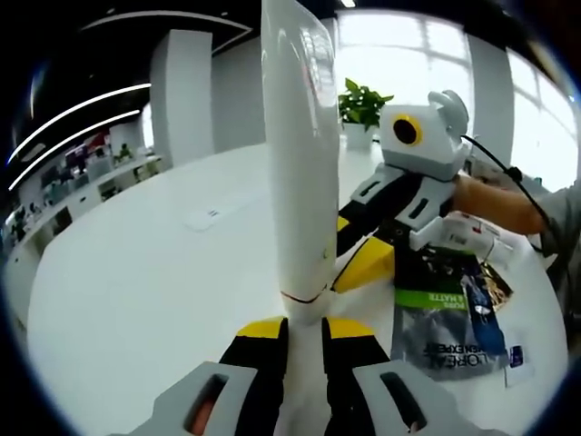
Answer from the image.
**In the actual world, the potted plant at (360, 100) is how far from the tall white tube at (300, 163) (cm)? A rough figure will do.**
It comes to 96 cm.

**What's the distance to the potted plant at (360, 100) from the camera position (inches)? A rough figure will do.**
About 30 in from the camera.

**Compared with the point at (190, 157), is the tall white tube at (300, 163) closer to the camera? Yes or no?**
yes

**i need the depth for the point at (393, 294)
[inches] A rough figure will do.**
It's about 6 in away.

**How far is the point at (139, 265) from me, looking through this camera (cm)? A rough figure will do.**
The depth is 17 cm.

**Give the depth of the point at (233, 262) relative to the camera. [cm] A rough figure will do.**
I'd estimate 19 cm.

